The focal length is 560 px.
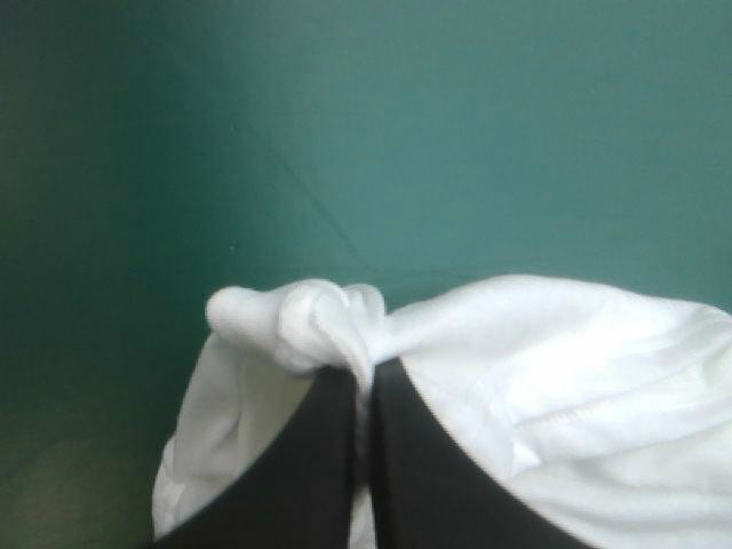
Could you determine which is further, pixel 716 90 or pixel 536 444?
pixel 716 90

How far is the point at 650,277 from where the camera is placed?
22.2cm

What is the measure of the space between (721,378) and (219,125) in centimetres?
19.7

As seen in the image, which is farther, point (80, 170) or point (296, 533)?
point (80, 170)

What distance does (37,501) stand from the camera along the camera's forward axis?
0.613ft

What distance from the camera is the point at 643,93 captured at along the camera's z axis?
236 mm

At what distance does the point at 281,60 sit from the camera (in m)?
0.22

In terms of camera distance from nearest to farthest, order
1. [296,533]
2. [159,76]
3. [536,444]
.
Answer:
[296,533] < [536,444] < [159,76]

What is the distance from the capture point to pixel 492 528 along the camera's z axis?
61 mm

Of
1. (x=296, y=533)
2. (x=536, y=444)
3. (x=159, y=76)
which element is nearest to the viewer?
(x=296, y=533)

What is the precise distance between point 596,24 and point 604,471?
0.18m

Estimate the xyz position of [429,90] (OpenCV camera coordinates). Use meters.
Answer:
(0.027, -0.062, 0.227)

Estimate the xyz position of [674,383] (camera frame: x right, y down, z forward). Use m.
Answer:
(0.103, 0.045, 0.188)

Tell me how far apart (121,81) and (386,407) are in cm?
17.8

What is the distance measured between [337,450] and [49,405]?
0.15m

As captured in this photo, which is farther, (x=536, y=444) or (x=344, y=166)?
(x=344, y=166)

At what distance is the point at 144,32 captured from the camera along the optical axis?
220 millimetres

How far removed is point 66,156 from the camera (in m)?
0.21

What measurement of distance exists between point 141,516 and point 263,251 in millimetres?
97

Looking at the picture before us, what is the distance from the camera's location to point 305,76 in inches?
8.78

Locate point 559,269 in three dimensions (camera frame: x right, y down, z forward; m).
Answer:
(0.076, 0.009, 0.219)

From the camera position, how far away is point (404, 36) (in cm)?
23.0
